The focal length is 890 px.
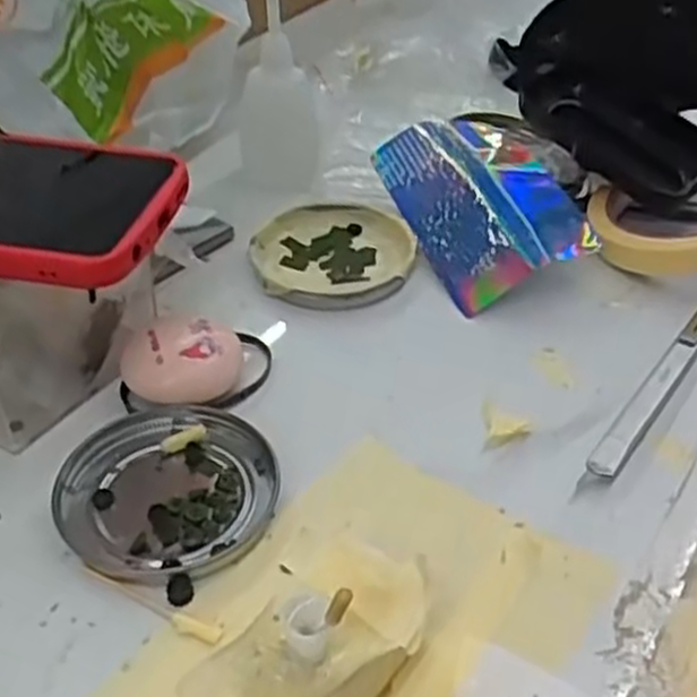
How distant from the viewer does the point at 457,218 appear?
440mm

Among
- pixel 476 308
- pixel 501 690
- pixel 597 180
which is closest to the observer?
pixel 501 690

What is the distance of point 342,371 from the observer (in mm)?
385

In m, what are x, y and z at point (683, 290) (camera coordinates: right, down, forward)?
(0.164, -0.029, 0.432)

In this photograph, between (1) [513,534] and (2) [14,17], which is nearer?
(1) [513,534]

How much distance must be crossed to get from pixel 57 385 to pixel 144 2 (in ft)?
0.661

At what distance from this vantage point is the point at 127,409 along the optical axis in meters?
0.362

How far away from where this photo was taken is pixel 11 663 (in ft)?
0.912

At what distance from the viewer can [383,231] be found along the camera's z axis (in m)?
0.461

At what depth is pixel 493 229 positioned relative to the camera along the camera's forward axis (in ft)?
1.404

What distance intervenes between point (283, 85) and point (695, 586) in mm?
320

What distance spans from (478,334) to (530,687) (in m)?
0.174

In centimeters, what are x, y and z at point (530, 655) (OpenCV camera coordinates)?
(5.8, 9.8, 28.0)

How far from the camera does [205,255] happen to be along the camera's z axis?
0.454 meters

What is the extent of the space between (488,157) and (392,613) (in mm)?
285

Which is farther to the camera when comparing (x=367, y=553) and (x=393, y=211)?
(x=393, y=211)

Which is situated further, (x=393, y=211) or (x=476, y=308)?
(x=393, y=211)

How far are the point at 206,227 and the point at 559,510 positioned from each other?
0.762 ft

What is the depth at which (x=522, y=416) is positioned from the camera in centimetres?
36.1

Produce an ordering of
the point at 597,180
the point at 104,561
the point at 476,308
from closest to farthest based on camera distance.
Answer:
the point at 104,561 → the point at 476,308 → the point at 597,180

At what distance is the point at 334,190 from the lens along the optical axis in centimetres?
50.2

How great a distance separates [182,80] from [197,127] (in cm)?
3.1

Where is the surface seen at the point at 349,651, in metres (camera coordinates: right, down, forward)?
(0.000, 0.084, 0.245)
